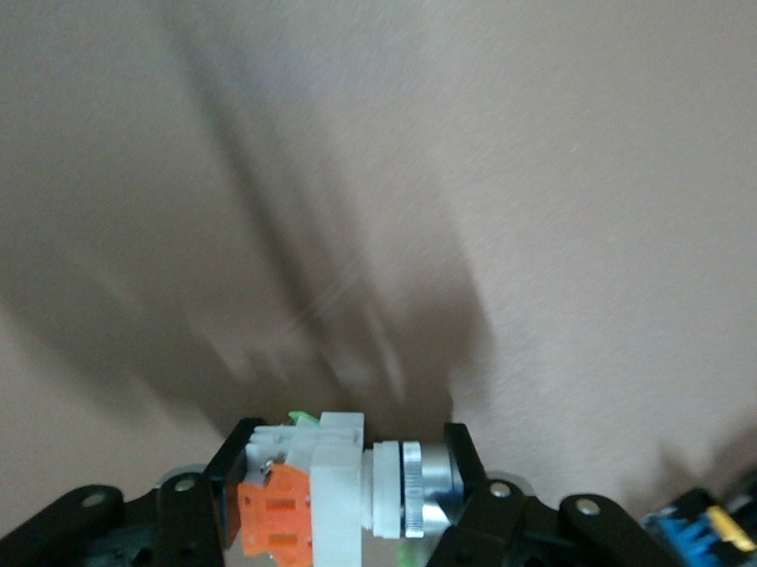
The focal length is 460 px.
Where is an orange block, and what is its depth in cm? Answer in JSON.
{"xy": [275, 510], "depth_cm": 12.5}
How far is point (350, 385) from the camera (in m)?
0.15
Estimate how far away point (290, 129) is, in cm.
12.8
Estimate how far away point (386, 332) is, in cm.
14.4
